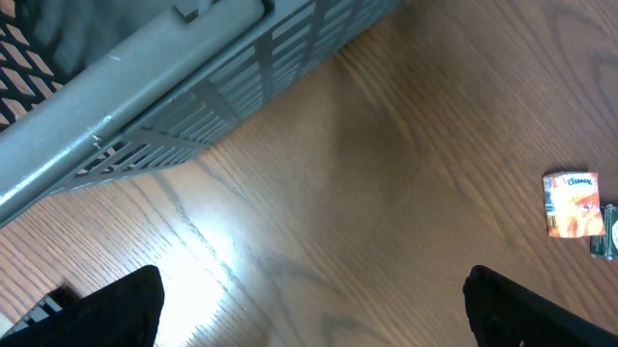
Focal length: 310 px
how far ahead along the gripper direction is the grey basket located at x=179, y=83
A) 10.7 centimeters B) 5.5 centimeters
B
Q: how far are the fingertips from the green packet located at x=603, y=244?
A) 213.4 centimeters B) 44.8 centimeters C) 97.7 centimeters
B
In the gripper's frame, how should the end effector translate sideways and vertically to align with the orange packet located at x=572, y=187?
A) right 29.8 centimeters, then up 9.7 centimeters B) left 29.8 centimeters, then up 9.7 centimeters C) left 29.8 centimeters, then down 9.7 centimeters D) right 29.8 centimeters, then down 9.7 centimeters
D
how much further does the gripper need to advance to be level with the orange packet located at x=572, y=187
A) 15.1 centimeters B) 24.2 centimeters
B
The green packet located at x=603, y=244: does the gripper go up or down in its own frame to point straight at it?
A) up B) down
B
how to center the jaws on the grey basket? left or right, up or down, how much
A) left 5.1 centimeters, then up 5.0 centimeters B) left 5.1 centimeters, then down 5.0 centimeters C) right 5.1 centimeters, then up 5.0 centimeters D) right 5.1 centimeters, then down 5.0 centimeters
A
